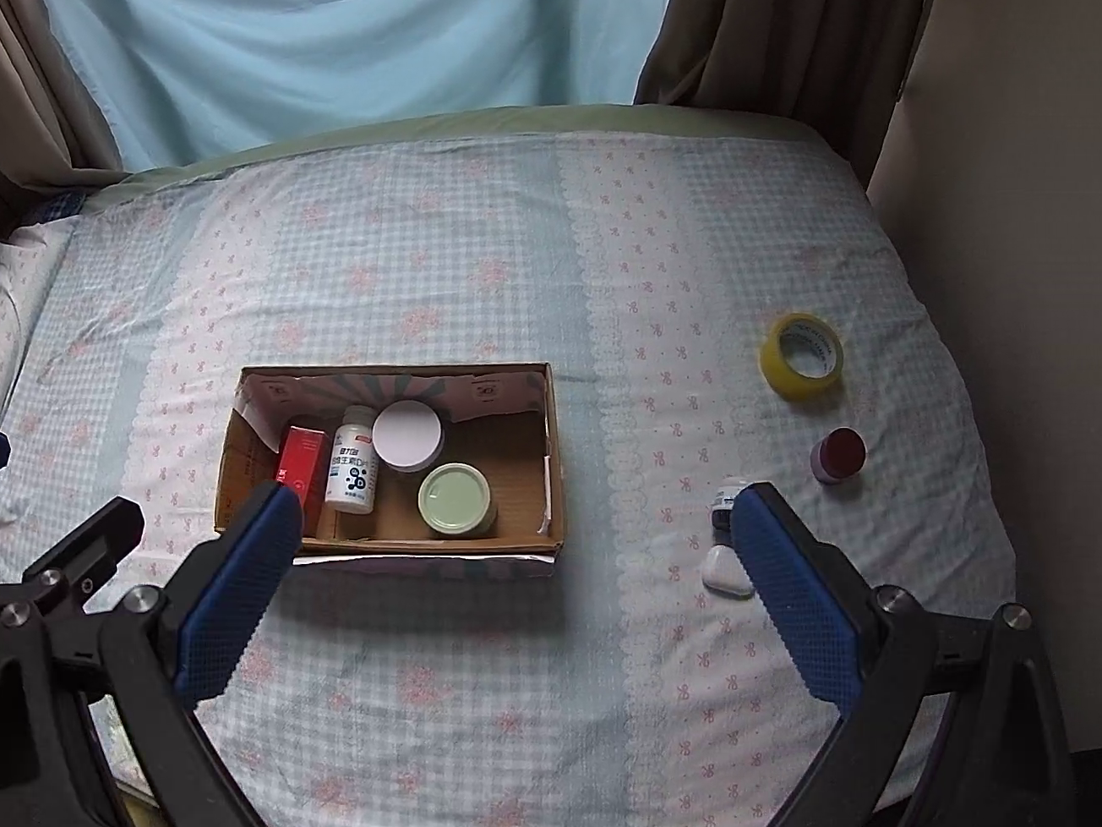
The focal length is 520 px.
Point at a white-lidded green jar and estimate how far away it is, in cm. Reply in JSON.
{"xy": [457, 505], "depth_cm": 45.5}
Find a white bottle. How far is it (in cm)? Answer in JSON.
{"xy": [353, 471], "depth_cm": 47.0}
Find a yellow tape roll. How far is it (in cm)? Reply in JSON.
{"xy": [799, 337], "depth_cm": 55.1}
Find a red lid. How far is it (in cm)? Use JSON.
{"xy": [842, 448], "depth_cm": 45.0}
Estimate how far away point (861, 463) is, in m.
0.439
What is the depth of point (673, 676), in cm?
38.7
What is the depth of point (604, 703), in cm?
37.8
